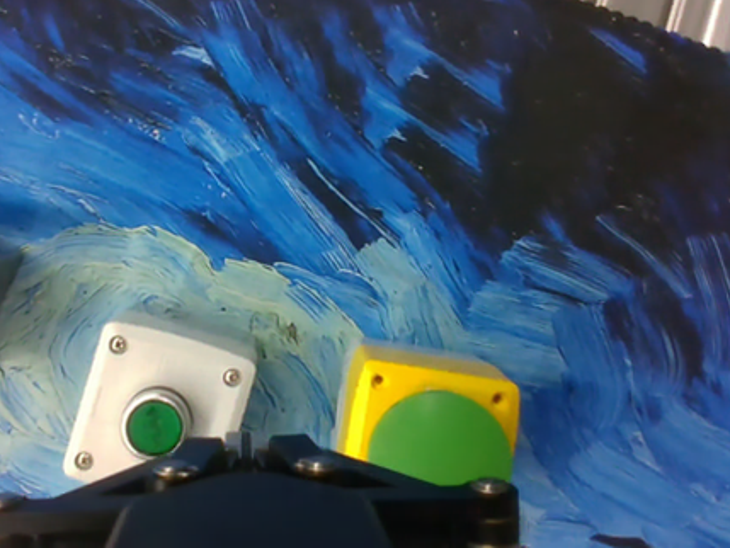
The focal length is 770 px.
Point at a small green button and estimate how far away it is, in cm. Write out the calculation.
Position in the image: (157, 407)
Edge pixels: (134, 450), (171, 406)
Apparent size = sqrt((171 - 134)^2 + (450 - 406)^2) = 57 px
Actual size ≈ 2.4 cm
Distance from the camera = focal length * actual size / apparent size = 770 * 2.4 / 57 = 32.4 cm
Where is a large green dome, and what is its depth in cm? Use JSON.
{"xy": [434, 434], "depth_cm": 32.1}
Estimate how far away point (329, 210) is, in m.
0.403
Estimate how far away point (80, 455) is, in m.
0.336
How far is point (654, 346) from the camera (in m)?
0.405
